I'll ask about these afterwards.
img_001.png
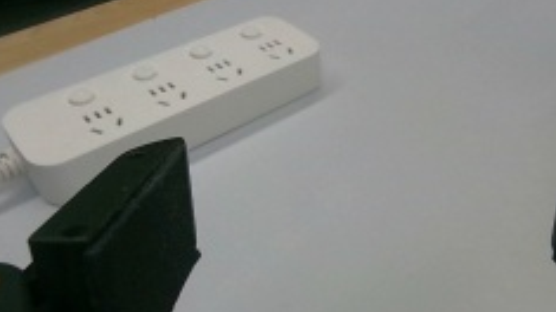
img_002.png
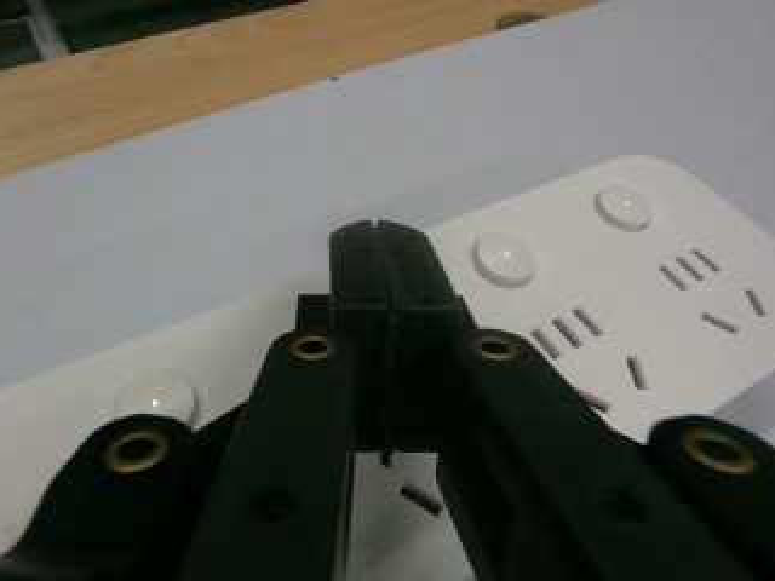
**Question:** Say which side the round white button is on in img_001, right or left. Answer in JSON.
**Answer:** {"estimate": "left"}

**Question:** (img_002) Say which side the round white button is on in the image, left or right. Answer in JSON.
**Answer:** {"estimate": "right"}

